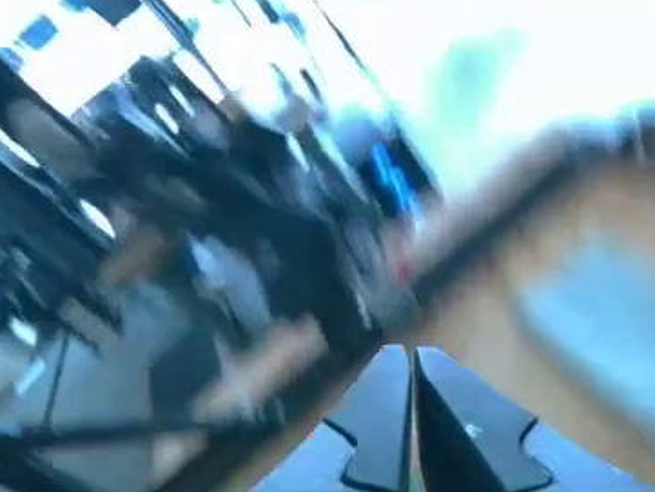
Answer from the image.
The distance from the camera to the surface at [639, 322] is 470 millimetres.
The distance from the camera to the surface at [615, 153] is 633 millimetres.
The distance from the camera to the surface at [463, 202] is 728 millimetres.
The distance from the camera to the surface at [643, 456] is 404 millimetres.
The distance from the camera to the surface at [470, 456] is 68 millimetres.
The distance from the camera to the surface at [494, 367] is 551 millimetres.
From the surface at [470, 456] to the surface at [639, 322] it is 471 millimetres.
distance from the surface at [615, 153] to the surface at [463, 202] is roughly 183 millimetres
